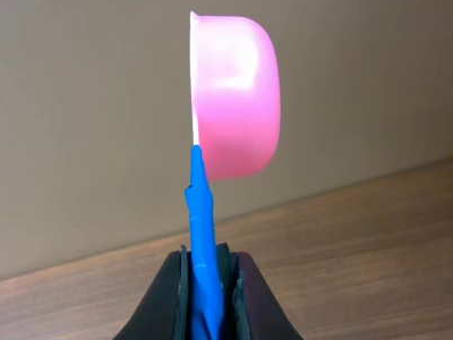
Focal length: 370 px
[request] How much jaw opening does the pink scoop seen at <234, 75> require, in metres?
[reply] The width of the pink scoop seen at <234, 75> is 0.031 metres.
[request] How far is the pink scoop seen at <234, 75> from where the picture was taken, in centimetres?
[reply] Looking through the camera, the pink scoop seen at <234, 75> is about 12.8 centimetres away.
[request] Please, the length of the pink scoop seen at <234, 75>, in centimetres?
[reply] Measured along its longest side, the pink scoop seen at <234, 75> is about 6.0 centimetres.
